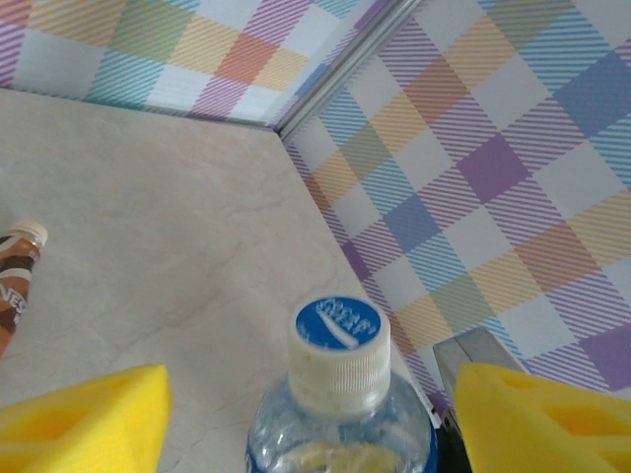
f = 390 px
Question: What is the forward (approach-axis) distance from the jaw tips to the brown-and-orange labelled bottle in metres? Return JSON.
Answer: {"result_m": 0.243}

Question: Tell me the sideways offset of the brown-and-orange labelled bottle relative to the end effector. [metres] Return JSON. Positive means right.
Answer: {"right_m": -0.260}

